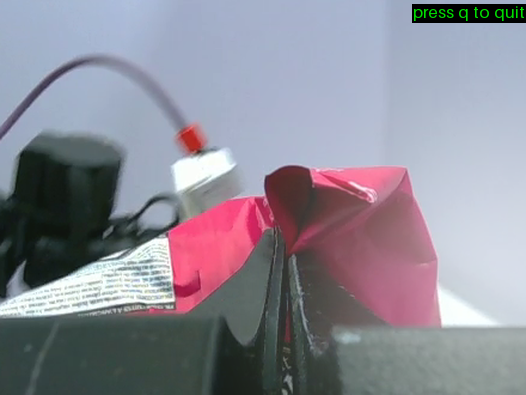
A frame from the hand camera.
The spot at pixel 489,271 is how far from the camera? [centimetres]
84.5
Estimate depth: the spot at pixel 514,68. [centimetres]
68.5
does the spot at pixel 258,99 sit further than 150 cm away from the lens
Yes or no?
no
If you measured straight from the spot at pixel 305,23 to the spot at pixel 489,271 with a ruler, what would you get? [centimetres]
55.6
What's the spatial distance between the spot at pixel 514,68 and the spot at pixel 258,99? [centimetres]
41.0
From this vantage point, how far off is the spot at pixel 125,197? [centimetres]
76.9
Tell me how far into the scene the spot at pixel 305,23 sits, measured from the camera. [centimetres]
79.4
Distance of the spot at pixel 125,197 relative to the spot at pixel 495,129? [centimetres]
61.2
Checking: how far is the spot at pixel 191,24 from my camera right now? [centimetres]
70.6
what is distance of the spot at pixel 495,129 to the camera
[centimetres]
74.7
